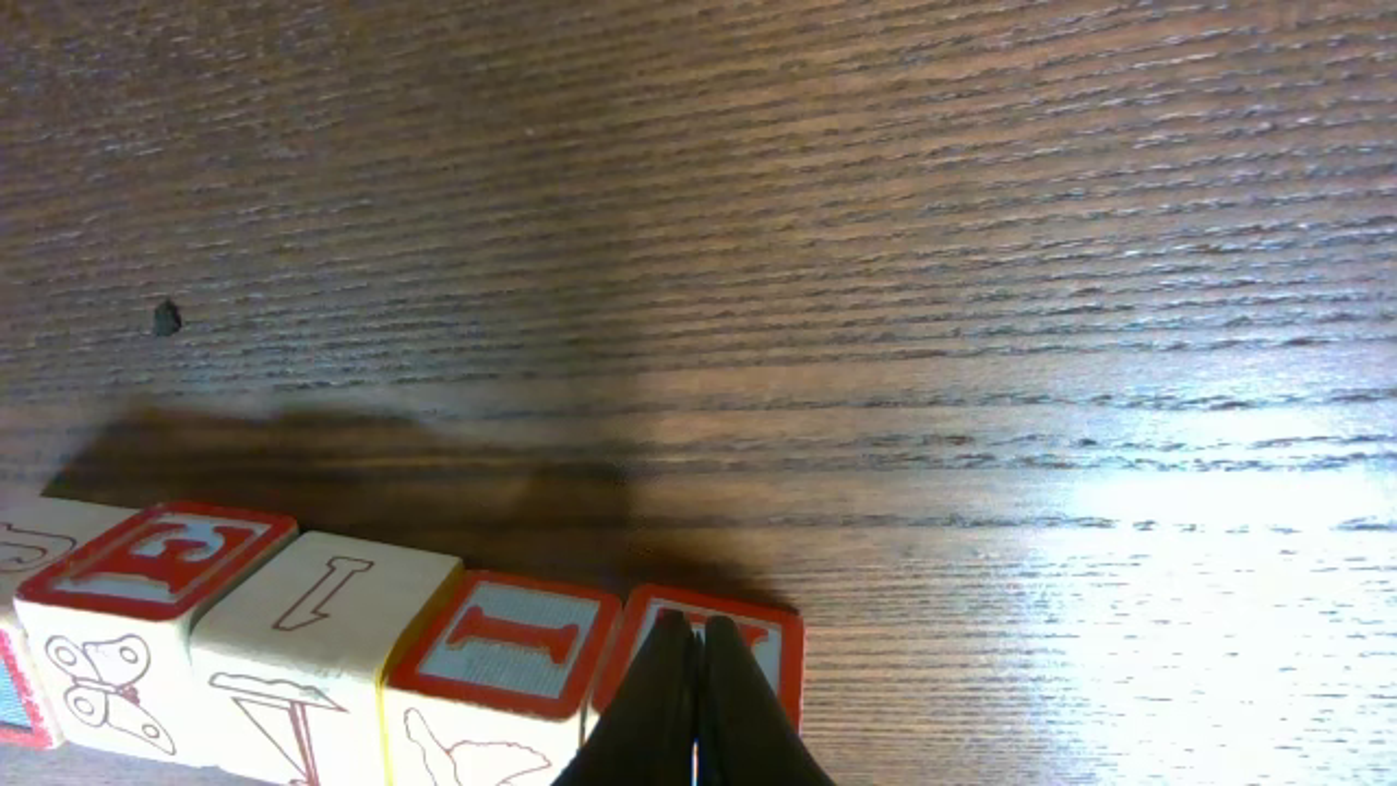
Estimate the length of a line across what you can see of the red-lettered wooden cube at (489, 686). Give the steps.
Real size ≈ 2.9 cm
Opposite edges: (392, 670), (582, 702)
Size in the image = sqrt((582 - 392)^2 + (702 - 670)^2) = 193 px
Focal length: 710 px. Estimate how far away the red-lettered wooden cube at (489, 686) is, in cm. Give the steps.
Distance from the camera = focal length * real size / size in the image = 710 * 2.9 / 193 = 10.7 cm
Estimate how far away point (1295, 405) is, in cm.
9.6
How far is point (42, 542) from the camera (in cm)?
12.4
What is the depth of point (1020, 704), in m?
0.120
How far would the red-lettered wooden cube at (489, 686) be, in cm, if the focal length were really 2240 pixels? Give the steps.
Distance from the camera = focal length * real size / size in the image = 2240 * 2.9 / 193 = 33.7 cm
